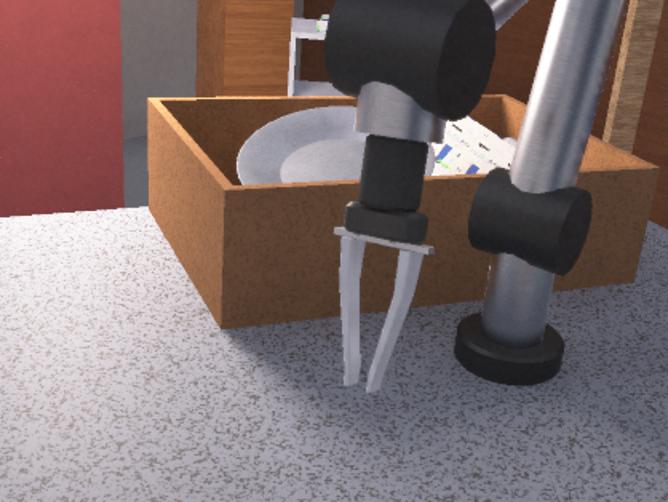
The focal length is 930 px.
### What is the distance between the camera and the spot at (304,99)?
143 cm.

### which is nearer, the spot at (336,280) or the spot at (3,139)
The spot at (336,280).

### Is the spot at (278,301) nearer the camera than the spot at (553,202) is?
No.

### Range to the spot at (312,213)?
107 cm.

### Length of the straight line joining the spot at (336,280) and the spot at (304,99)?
42 cm.

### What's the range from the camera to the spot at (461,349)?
103 cm.

